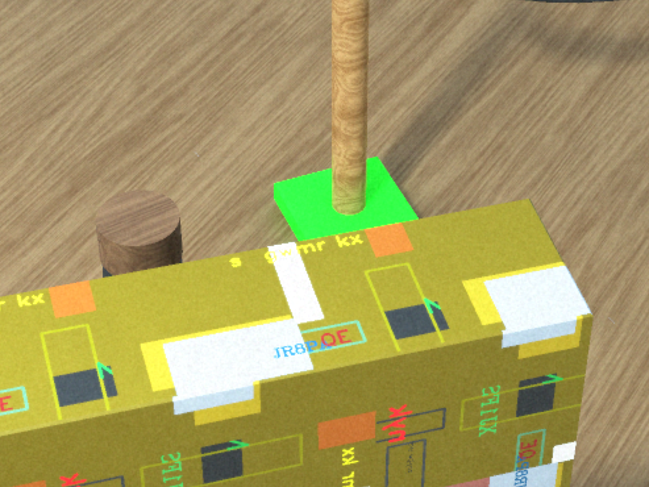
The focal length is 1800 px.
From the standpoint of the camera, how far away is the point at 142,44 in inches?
43.61

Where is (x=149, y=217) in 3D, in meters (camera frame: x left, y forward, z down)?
(0.062, 0.643, -0.009)

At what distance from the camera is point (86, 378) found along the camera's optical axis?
521 millimetres

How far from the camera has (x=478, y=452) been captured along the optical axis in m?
0.568

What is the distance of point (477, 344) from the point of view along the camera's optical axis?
0.534 m

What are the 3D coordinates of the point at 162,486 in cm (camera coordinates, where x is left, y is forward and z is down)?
(4.8, 53.9, 7.3)

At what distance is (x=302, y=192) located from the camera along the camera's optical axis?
98.2cm

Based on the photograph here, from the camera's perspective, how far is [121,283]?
550mm

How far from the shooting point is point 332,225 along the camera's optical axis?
962 millimetres

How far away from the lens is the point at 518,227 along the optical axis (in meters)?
0.568

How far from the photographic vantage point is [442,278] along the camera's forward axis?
55.1cm
